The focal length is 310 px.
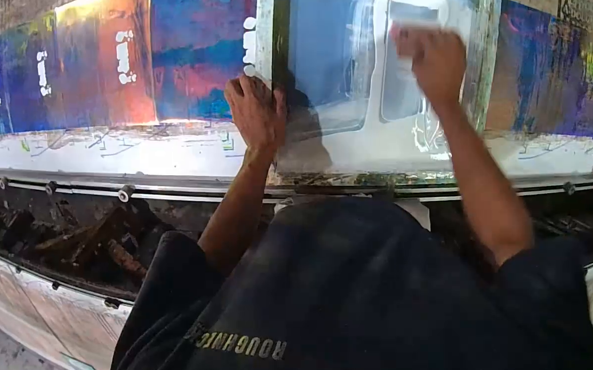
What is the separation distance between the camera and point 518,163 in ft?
2.02

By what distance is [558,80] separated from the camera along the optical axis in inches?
19.71

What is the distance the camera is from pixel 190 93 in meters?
0.57

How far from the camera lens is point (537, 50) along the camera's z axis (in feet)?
1.59

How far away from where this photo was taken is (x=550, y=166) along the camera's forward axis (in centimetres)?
61.5

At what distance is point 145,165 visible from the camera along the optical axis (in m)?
0.65

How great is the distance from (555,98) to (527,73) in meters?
0.11

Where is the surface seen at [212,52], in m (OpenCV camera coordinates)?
(-0.170, -0.248, 0.535)

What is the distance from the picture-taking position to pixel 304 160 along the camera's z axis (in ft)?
2.02

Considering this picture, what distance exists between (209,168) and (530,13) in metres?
0.80

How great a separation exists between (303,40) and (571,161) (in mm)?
797

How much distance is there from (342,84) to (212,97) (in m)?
0.26

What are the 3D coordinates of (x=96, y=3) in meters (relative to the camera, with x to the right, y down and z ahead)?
(-0.455, -0.364, 0.468)

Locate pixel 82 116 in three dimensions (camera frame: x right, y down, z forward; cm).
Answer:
(-52.2, -14.1, 59.1)

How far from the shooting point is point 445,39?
0.40 m

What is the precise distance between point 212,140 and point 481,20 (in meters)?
0.60

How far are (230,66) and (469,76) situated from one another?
48.0 cm

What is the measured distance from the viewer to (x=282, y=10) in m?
0.48
